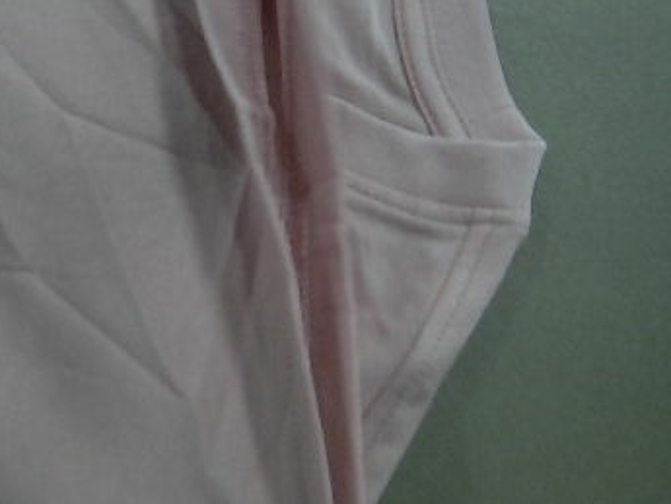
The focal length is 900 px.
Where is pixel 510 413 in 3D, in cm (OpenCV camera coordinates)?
(3.8, 3.5, 20.0)

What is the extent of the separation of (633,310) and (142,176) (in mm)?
118

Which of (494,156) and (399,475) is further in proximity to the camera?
(494,156)

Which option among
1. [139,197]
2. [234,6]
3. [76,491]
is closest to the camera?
[76,491]

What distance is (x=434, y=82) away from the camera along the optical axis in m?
0.23

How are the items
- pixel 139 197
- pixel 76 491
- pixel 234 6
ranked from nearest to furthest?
pixel 76 491, pixel 139 197, pixel 234 6

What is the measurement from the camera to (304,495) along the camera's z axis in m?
0.19

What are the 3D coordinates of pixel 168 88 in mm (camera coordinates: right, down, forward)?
(-40, -39, 214)

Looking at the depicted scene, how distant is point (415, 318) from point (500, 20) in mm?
85

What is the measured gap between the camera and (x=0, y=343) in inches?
7.42

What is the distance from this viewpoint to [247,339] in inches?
7.72

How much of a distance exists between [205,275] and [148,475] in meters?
0.04

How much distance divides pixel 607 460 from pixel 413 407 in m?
0.04

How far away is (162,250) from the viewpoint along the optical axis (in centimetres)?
20.0

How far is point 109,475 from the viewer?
0.18m

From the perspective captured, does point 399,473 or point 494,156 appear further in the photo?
point 494,156

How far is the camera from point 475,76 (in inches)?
8.95

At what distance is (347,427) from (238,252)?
46 millimetres

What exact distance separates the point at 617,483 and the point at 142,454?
102 mm

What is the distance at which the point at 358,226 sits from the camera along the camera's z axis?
208 millimetres

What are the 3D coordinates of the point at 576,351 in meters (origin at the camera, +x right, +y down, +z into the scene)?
(0.054, 0.022, 0.207)

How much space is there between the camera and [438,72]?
0.23 metres

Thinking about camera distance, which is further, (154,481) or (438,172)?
(438,172)
